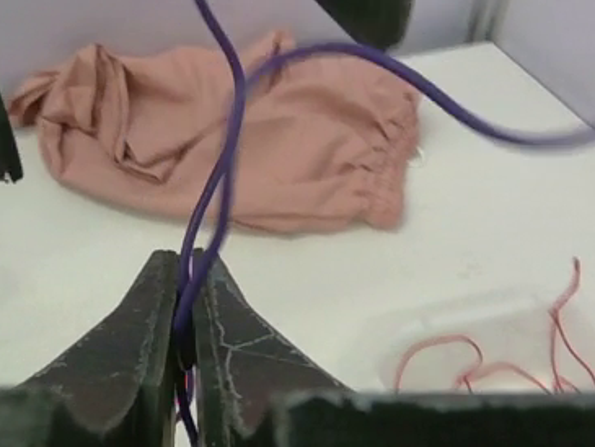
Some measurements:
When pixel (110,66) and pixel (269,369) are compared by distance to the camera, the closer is pixel (269,369).
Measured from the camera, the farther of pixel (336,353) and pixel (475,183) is pixel (475,183).
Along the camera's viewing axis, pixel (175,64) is 76 centimeters out.
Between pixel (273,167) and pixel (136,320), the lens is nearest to pixel (136,320).
